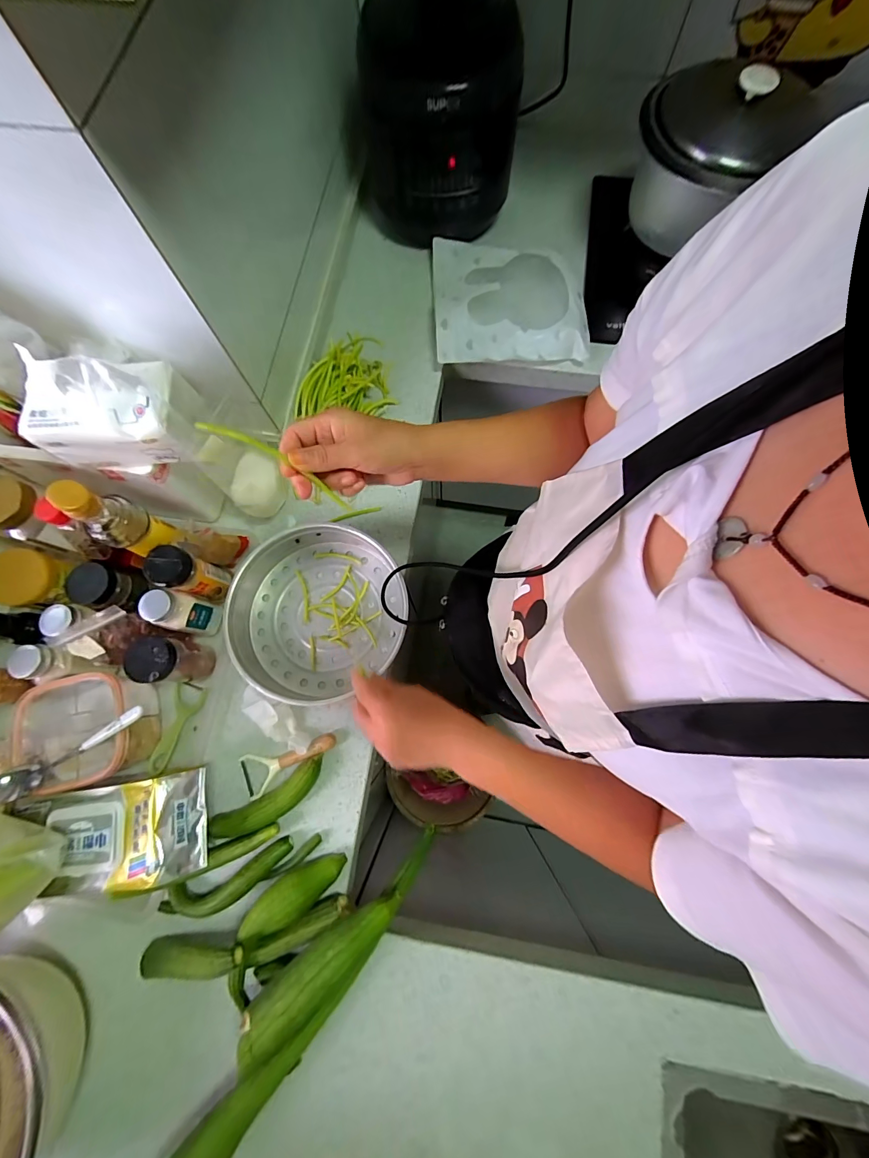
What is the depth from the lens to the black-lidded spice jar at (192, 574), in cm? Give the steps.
Edges: (143, 561), (230, 584)
Real span parallel to the image plane ≈ 12.8 cm
Span in pixels = √((230 - 143)² + (584 - 561)²) = 90 px
Focal length ≈ 390 px
Depth = focal length · real span / span in pixels = 390 · 12.8 / 90 = 55.5 cm
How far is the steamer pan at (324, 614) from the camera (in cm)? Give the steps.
Edges: (314, 524), (314, 704)
Real span parallel to the image plane ≈ 27.1 cm
Span in pixels = 704 - 524 = 180 px
Depth = focal length · real span / span in pixels = 390 · 27.1 / 180 = 58.7 cm
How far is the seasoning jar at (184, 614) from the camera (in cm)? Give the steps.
Edges: (138, 602), (220, 623)
Real span parallel to the image plane ≈ 12.2 cm
Span in pixels = √((220 - 138)² + (623 - 602)²) = 85 px
Depth = focal length · real span / span in pixels = 390 · 12.2 / 85 = 56.0 cm
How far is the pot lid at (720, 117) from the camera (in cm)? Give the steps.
Edges: (639, 120), (829, 120)
Real span parallel to the image plane ≈ 28.3 cm
Span in pixels = 829 - 639 = 190 px
Depth = focal length · real span / span in pixels = 390 · 28.3 / 190 = 58.1 cm
